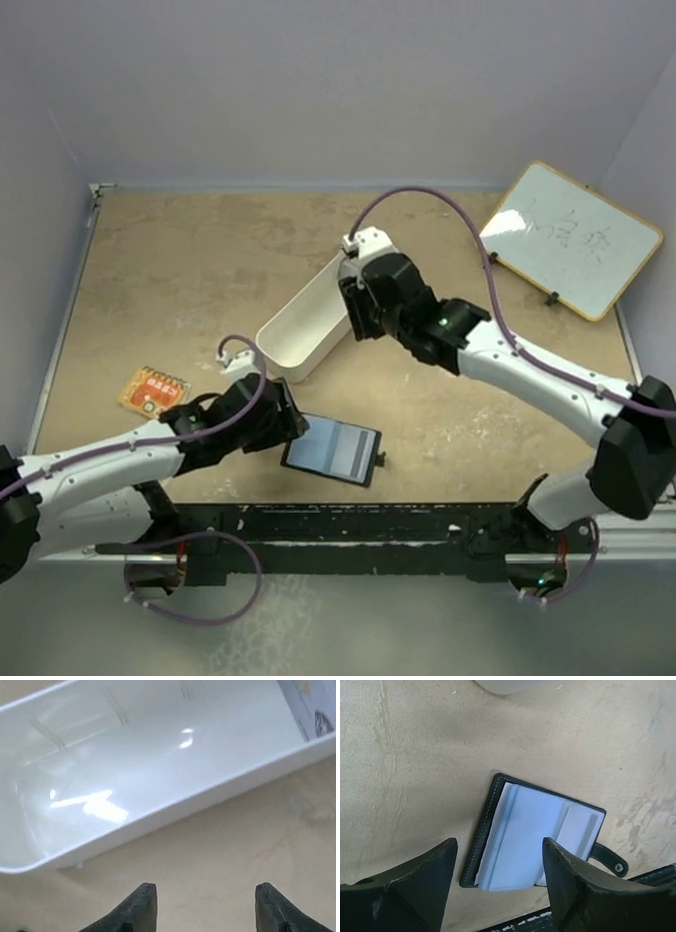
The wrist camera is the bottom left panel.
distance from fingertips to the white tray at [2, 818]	0.22 meters
